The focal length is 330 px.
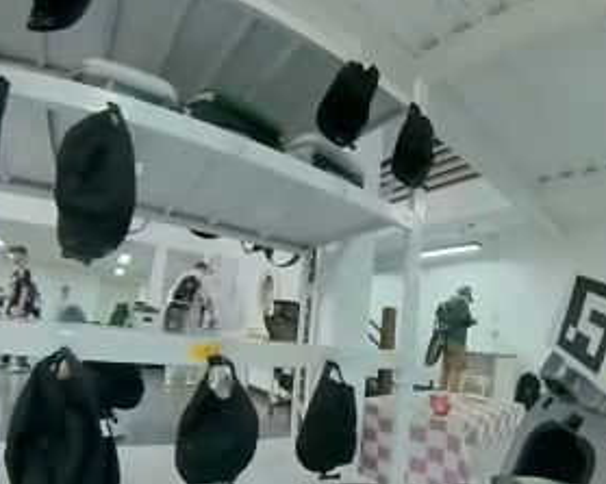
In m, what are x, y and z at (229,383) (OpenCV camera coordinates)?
(-0.144, 0.254, 0.571)

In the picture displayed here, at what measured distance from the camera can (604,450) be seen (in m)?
0.115

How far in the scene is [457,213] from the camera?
3.910 m

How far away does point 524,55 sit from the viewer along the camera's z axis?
5.898 feet

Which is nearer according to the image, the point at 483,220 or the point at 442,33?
the point at 442,33

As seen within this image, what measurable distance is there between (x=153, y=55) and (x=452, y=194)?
12.516ft

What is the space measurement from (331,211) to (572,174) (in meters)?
3.291

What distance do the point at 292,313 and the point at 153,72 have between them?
1925 millimetres

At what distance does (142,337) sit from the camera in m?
0.538

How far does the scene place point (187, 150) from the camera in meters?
0.718

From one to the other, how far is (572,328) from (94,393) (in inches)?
23.92

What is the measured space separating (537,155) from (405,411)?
119.24 inches

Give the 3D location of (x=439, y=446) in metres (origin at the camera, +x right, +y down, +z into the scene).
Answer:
(0.510, 0.772, 1.012)

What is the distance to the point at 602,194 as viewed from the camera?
8.521 ft

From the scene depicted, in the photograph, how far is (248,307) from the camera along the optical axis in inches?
175.44

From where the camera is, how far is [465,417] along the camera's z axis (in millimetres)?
1095

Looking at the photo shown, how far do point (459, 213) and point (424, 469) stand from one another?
136.41 inches

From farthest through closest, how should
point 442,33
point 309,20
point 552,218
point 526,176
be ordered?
1. point 552,218
2. point 526,176
3. point 442,33
4. point 309,20

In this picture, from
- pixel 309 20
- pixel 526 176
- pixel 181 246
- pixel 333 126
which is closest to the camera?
pixel 333 126

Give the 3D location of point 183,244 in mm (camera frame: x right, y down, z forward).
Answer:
(-2046, -5, 5695)

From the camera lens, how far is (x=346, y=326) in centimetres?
134.0

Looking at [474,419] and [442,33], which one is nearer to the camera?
[474,419]

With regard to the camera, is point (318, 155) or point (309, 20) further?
point (309, 20)
